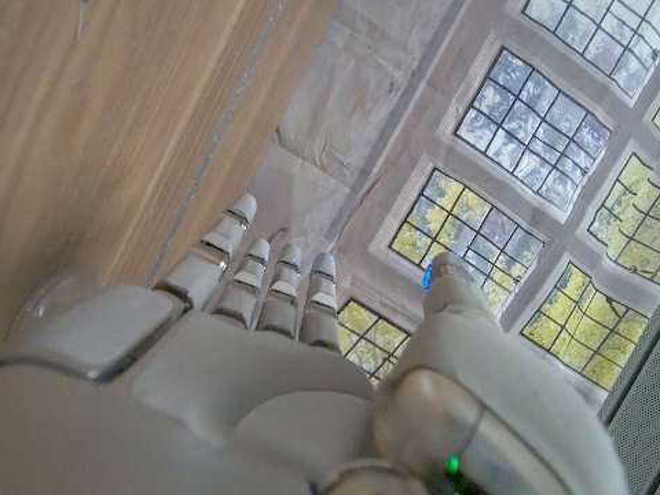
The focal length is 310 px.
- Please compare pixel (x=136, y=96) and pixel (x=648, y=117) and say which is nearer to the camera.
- pixel (x=136, y=96)
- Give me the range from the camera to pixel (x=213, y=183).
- 0.375 meters
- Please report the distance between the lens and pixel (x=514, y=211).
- 0.633 meters
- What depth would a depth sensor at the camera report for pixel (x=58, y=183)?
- 0.145 meters
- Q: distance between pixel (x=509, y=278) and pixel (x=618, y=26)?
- 0.471 meters
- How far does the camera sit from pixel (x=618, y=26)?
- 0.630 meters
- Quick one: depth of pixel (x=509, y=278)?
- 0.649 meters
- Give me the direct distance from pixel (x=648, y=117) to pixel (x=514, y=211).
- 0.316 meters
